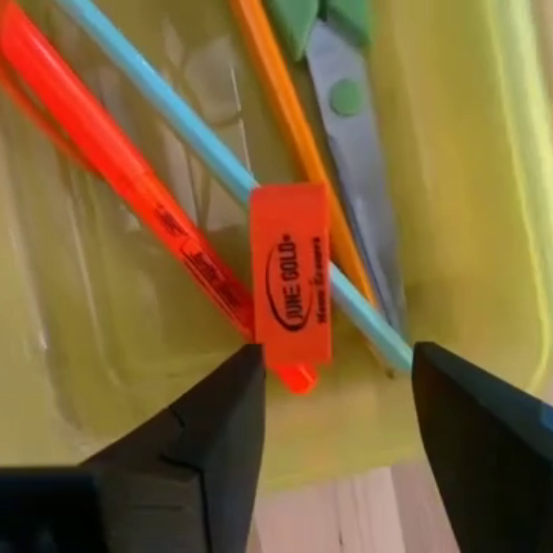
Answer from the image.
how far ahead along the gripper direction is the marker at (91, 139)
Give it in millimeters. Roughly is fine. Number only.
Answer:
36
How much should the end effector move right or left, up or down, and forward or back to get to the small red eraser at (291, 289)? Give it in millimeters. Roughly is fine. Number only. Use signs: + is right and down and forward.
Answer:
[-13, -12, 14]
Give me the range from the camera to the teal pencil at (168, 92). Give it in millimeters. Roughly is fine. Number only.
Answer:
135
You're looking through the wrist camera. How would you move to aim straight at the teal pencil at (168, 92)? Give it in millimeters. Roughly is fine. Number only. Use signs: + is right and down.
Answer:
[-47, -56]
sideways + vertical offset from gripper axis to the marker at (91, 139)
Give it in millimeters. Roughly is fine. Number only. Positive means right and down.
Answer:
[-64, -45]
